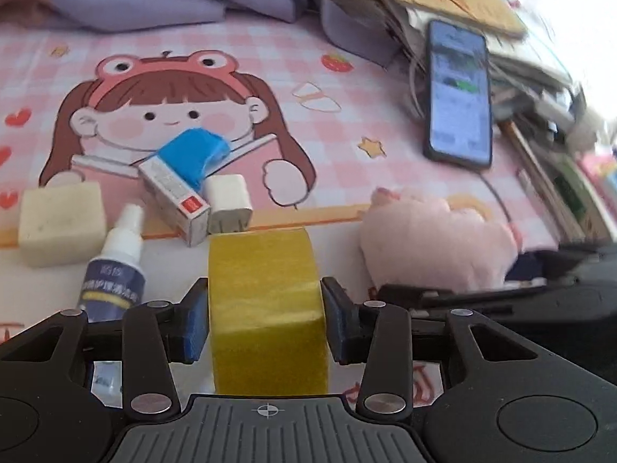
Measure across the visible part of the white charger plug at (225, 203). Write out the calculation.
True size ≈ 2.6 cm
Edge pixels: (209, 205), (250, 201)
Size in the image = √((250 − 209)² + (205 − 201)²) = 41 px
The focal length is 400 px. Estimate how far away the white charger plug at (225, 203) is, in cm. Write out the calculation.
Depth = focal length × true size ÷ size in the image = 400 × 2.6 ÷ 41 = 25.4 cm
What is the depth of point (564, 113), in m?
0.35
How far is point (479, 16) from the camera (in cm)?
39.6
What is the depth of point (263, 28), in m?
0.46
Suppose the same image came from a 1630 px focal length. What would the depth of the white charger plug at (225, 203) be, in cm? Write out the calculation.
Depth = focal length × true size ÷ size in the image = 1630 × 2.6 ÷ 41 = 103.4 cm
